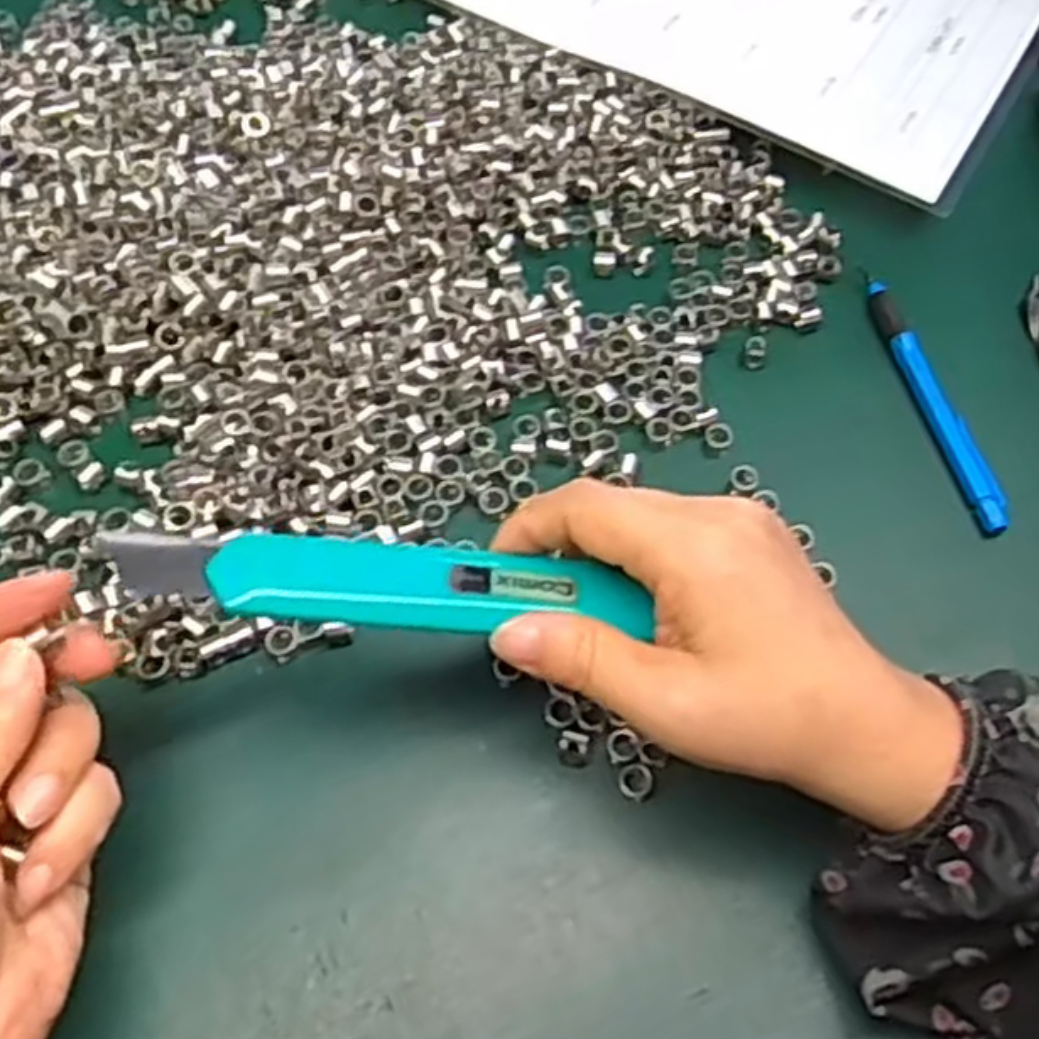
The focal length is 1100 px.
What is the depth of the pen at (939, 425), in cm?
43.3
